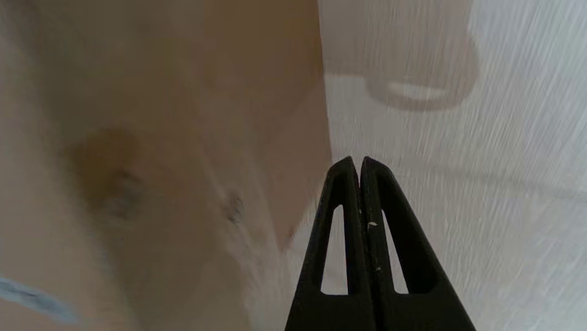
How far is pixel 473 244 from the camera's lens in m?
0.249

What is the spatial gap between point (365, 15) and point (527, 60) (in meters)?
0.076

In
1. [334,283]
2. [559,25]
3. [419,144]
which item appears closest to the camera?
[559,25]

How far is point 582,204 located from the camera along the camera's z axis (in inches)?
7.98

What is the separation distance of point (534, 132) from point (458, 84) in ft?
0.149

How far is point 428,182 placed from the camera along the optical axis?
0.766 ft

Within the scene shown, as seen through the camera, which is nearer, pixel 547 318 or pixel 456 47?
pixel 456 47

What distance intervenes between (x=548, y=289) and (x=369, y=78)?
0.601 feet

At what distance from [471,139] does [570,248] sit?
0.095 m

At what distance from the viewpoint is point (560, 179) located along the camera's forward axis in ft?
0.656

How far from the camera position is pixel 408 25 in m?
0.185

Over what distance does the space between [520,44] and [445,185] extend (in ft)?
0.290

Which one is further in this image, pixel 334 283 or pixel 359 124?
pixel 334 283

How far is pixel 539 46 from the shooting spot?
0.551ft

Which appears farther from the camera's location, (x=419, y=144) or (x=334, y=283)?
(x=334, y=283)

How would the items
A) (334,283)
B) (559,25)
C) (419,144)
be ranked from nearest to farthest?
(559,25) < (419,144) < (334,283)

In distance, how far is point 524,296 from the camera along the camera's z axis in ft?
0.849

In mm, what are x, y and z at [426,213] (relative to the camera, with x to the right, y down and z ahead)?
(85, 30, 248)

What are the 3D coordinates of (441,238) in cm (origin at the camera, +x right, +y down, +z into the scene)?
(9.8, 4.8, 25.6)

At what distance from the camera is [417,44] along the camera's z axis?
188 millimetres

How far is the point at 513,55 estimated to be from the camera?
0.174m

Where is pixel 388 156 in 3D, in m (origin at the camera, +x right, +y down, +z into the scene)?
(0.056, -0.005, 0.234)

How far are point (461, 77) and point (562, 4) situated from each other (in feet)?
0.162
